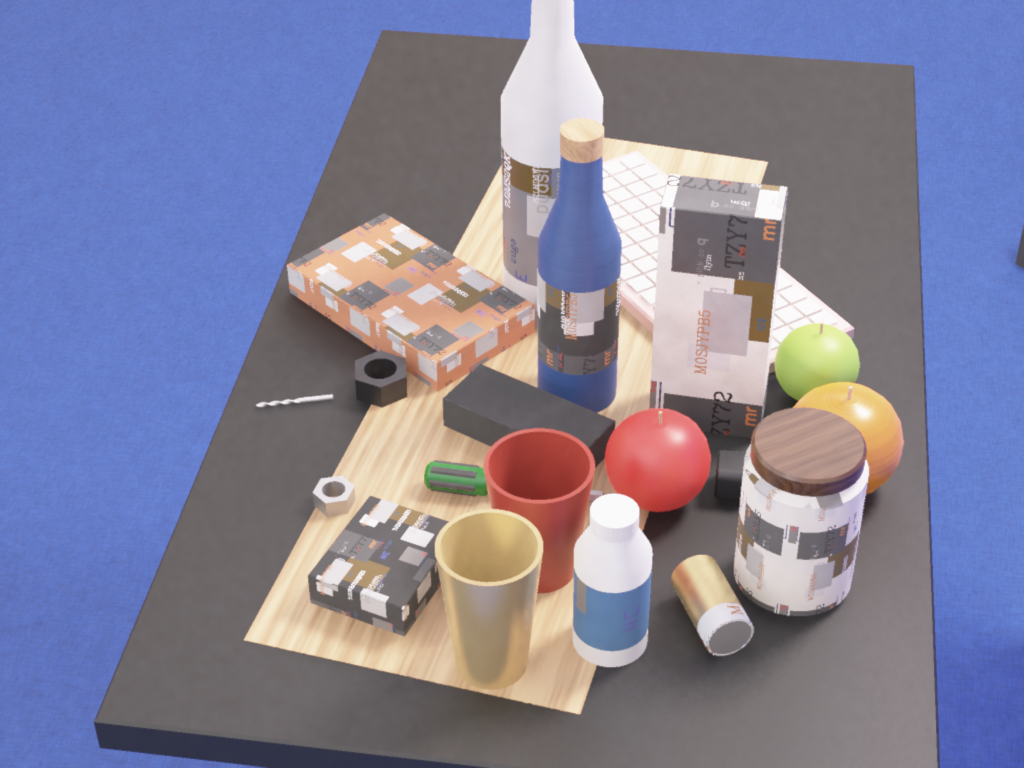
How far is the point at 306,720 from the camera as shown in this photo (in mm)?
1145

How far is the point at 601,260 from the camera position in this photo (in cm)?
128.1

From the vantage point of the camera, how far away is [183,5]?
3527 mm

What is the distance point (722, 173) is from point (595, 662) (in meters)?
0.588

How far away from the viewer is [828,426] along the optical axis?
116.9 cm

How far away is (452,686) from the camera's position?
3.825 feet

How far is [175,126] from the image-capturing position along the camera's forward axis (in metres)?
3.188

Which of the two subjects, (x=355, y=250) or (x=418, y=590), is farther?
(x=355, y=250)

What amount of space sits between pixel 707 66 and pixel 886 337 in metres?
0.436

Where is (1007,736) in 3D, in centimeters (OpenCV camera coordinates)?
(57.9, 41.2, 213.8)

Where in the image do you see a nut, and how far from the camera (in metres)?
(380, 379), 1.370 metres

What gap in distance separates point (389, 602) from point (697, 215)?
33.0 centimetres

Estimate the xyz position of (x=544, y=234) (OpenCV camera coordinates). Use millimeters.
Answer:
(23, -105, 1290)

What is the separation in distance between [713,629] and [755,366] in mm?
222

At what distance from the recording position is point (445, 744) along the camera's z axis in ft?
3.707

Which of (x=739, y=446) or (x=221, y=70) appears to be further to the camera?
(x=221, y=70)

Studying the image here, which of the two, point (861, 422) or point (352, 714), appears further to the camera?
point (861, 422)

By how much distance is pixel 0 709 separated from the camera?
218.1 cm
